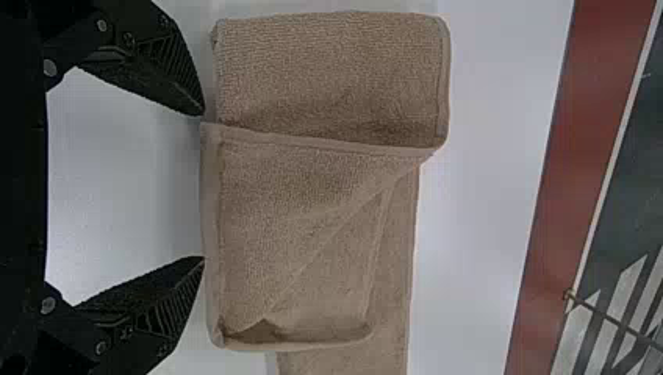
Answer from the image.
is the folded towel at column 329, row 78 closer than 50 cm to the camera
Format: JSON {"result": true}
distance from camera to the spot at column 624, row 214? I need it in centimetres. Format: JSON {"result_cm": 293}
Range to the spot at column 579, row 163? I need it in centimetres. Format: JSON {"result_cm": 221}
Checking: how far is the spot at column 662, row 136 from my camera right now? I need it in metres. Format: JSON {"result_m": 2.75}
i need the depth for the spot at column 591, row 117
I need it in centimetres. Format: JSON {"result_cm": 210}
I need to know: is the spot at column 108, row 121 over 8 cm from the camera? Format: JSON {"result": true}
